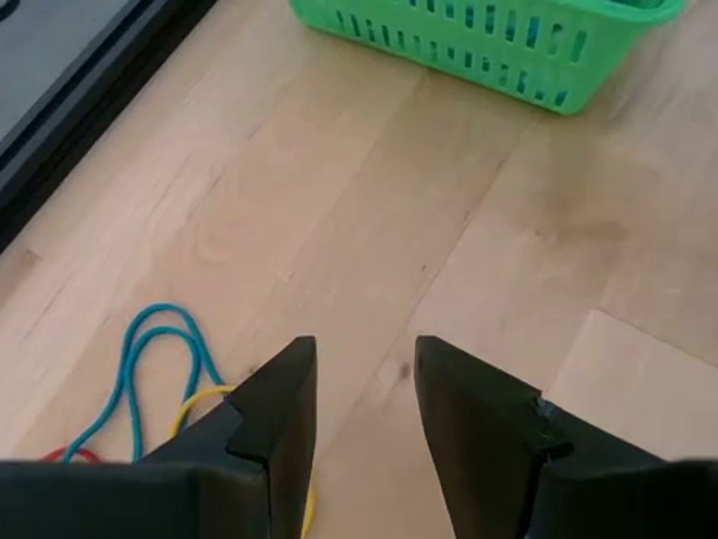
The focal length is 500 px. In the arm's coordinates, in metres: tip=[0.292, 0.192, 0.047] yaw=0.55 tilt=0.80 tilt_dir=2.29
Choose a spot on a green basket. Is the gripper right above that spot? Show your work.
Green basket: pixel (539, 48)
Spot straight below the gripper: (381, 410)
Offset right in the picture: about 0.057 m
Offset up in the picture: about 0.102 m
Picture right, in the arm's axes = (cos(yaw), sin(yaw)) = (cos(0.55), sin(0.55)) = (0.853, 0.523)
Picture up, in the arm's axes = (-sin(yaw), cos(yaw)) = (-0.523, 0.853)
Move = offset right * picture right + offset up * picture up = 0.057 * (0.853, 0.523) + 0.102 * (-0.523, 0.853) = (-0.005, 0.117) m
Target = tip + move = (0.292, 0.192) + (-0.005, 0.117) = (0.287, 0.309) m
Length of the move = sqrt((-0.005)^2 + 0.117^2) = 0.117 m
Lined up (within 0.02 m)? 0.117 >= 0.02, so no
